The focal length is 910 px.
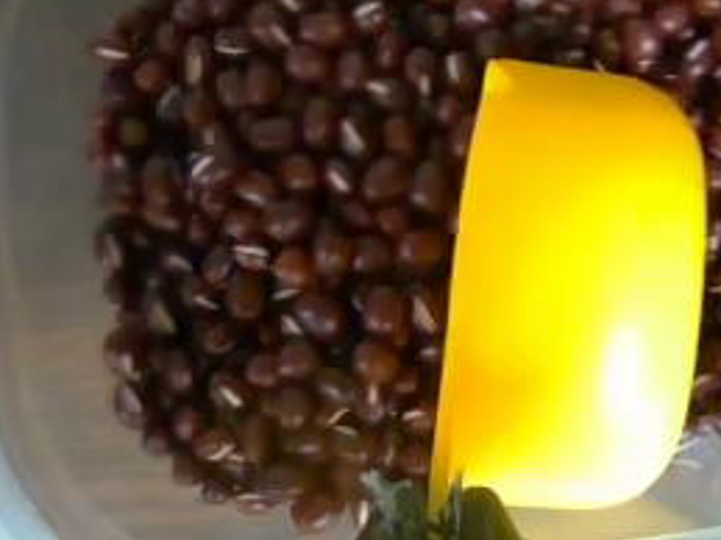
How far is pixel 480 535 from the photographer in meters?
0.080

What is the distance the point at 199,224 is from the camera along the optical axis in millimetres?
143

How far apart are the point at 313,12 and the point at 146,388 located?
0.064m

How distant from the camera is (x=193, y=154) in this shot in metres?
0.143

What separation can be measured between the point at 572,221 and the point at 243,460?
2.51 inches

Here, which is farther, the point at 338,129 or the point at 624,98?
the point at 338,129

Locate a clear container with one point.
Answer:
[15, 507]

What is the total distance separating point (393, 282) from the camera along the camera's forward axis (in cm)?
13.8

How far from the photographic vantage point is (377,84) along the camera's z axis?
5.51 inches

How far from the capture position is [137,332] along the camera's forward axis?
14.4cm

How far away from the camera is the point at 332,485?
0.140 meters

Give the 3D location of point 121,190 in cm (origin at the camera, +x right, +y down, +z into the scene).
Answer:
(-3.7, -1.3, 14.5)

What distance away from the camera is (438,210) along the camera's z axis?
0.446 feet

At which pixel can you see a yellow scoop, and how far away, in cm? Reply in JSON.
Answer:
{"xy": [577, 282], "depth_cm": 10.9}

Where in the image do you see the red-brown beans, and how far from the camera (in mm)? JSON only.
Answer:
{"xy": [265, 176], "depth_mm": 141}

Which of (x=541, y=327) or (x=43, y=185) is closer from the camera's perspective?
(x=541, y=327)

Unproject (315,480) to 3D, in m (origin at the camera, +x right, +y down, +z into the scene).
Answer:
(-0.006, 0.031, 0.140)

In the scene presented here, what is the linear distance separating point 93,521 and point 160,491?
0.015 meters

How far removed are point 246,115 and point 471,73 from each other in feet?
0.118

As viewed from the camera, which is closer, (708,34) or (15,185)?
(708,34)
